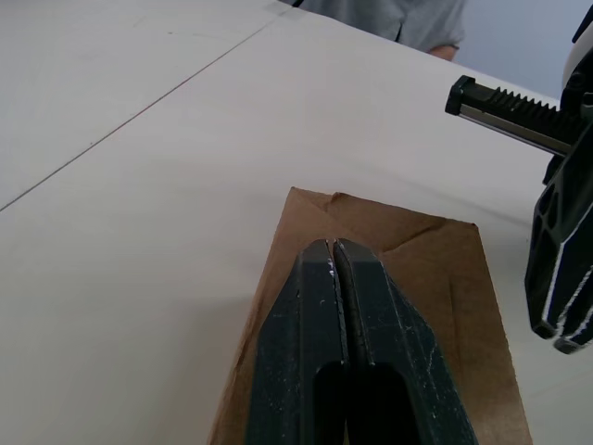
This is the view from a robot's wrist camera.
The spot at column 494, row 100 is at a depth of 13.7 centimetres.
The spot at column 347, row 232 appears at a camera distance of 11.6 centimetres.
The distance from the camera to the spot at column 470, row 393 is 8.6 centimetres.
